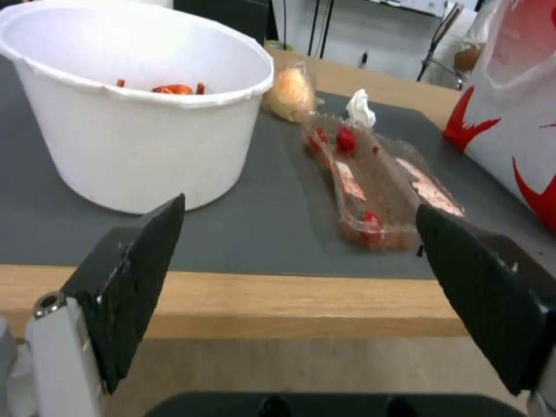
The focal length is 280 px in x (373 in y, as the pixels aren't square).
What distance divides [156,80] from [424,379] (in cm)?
125.7

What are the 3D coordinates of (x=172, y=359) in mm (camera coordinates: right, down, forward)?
(-379, 403, 1011)

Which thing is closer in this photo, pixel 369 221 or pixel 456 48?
pixel 369 221

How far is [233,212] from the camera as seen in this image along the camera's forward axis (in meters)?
0.28

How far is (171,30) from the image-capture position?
349mm

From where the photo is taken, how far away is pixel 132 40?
1.124 feet

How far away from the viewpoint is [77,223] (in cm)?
22.7

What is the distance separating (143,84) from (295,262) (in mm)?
266

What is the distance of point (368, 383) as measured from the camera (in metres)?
1.08

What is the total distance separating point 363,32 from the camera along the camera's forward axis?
2954mm

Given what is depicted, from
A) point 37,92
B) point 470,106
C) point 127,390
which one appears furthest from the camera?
point 127,390

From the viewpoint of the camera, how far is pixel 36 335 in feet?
0.20

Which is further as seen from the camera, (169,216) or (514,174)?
(514,174)

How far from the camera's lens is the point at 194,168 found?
0.23 metres

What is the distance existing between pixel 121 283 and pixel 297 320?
0.523 feet

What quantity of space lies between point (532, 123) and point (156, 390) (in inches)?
42.62

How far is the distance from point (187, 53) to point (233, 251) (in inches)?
8.82

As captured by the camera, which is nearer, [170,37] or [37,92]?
[37,92]

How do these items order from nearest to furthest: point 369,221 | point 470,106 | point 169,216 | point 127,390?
point 169,216 → point 369,221 → point 470,106 → point 127,390

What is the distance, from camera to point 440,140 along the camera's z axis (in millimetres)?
533

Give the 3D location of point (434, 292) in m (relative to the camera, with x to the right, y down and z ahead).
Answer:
(0.143, 0.056, 0.256)

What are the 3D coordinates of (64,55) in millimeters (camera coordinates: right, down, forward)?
(-223, -122, 292)

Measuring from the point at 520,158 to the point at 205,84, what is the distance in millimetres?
447
